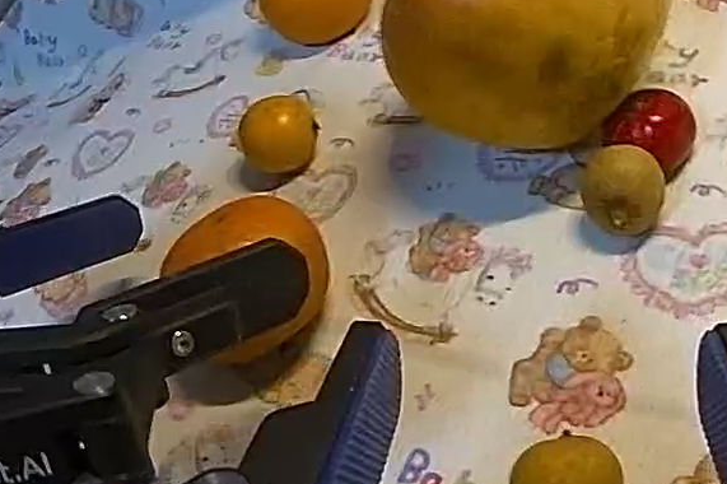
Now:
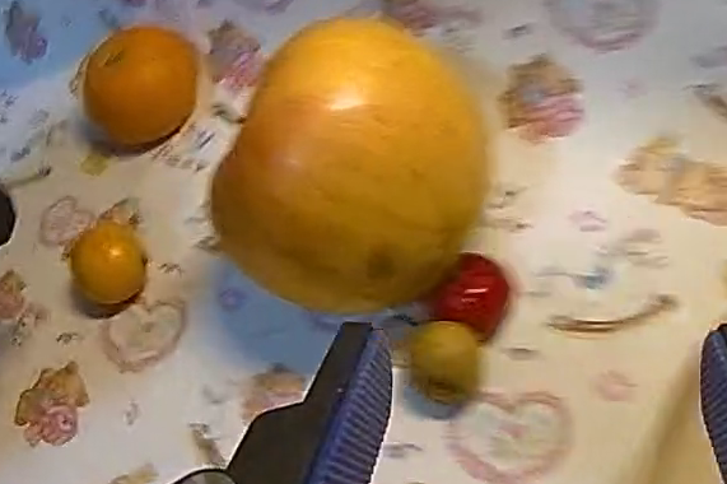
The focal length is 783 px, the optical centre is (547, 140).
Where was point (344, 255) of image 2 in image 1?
[518, 52]
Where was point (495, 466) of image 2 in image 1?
[676, 297]
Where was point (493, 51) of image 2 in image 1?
out of view
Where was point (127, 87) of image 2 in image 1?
out of view
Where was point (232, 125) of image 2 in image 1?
hidden
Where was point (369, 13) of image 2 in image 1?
out of view
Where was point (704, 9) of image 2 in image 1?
out of view
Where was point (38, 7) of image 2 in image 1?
out of view
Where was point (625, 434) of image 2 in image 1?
out of view
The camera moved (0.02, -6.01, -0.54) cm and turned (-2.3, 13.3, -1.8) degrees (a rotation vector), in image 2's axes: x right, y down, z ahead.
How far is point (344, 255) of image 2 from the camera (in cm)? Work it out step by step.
Match in image 1: (518, 52)
Lens distortion: small
Corrected for the turn = (518, 52) rotated by (2.3, -13.3, 1.8) degrees = (334, 12)
Parallax in y = 12 - 255 = -243 px
Pixels from centre = 12 - 140 = -128 px
Depth = (focal length * move down - pixels from centre * move ahead) / parallax = (783 * (-6.01) - (-128) * (-0.54)) / (-243) = (-4705.83 - 69.12) / (-243) = -4774.95 / (-243) = 19.6 cm
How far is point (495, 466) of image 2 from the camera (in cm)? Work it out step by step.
Match in image 1: (676, 297)
Lens distortion: too large to triangulate
Estimated depth ~ 21.0 cm
